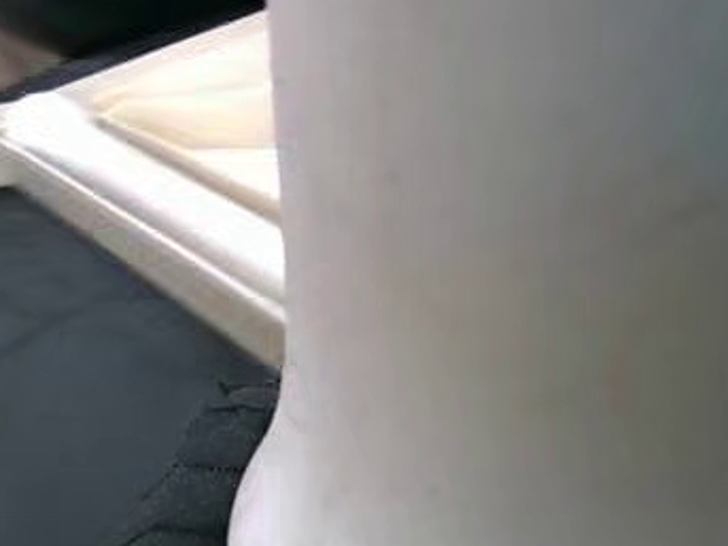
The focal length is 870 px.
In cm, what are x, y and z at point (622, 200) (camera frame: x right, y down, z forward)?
(1.5, -0.4, 4.9)

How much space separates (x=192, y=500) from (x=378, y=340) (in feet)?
0.10

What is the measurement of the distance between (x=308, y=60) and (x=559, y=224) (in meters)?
0.02

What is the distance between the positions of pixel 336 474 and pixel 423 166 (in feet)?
0.08

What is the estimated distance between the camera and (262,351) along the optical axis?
0.32m

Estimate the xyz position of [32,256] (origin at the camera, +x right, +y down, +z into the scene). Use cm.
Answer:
(-15.4, -0.7, 43.1)

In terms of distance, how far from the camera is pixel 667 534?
0.05 m

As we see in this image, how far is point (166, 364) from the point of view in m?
0.33

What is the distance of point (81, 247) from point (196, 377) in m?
0.14

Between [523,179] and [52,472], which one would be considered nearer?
[523,179]

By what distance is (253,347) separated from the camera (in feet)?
1.07

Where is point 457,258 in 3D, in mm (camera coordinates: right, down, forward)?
(6, -1, 53)

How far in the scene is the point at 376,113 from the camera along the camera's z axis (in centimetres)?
5.3

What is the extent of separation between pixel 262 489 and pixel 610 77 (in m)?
0.04

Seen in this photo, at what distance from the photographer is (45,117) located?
19.24 inches

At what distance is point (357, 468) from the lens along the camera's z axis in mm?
61

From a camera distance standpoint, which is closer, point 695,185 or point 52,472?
point 695,185

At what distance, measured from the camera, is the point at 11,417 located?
12.90 inches

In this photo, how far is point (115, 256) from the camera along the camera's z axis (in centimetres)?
41.3

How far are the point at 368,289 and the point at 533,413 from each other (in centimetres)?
1.3
